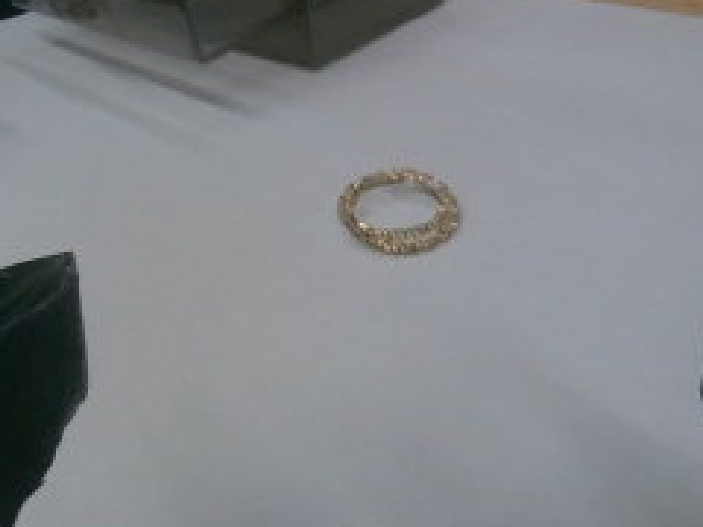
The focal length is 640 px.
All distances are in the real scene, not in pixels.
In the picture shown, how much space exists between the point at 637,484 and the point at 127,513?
0.420 ft

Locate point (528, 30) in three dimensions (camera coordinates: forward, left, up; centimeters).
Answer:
(38.5, -10.7, 14.2)

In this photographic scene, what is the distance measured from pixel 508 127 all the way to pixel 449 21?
14.3cm

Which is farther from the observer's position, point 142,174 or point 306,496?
point 142,174

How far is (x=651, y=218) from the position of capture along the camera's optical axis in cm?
23.7

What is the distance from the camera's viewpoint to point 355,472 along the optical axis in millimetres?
167

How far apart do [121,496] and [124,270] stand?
0.320 ft

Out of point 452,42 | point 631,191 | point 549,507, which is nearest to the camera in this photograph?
point 549,507

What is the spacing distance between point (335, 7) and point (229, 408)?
0.256 metres

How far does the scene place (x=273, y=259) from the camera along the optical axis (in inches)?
9.36

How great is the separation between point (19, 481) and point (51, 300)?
21 millimetres

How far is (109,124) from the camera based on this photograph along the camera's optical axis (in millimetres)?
338

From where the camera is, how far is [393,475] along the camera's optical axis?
0.545 feet

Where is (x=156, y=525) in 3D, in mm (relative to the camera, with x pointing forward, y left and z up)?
(160, 49, -66)

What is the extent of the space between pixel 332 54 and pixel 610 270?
0.221 metres

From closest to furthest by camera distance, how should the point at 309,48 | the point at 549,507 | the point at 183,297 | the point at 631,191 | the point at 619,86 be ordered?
the point at 549,507 → the point at 183,297 → the point at 631,191 → the point at 619,86 → the point at 309,48

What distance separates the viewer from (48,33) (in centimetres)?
47.3

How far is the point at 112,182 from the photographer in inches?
11.45

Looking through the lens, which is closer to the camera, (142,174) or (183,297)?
(183,297)

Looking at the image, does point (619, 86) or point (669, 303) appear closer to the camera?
point (669, 303)

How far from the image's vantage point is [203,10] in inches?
11.79

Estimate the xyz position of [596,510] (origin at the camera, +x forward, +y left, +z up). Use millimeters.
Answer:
(155, -58, -59)

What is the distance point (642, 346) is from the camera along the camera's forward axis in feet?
0.630
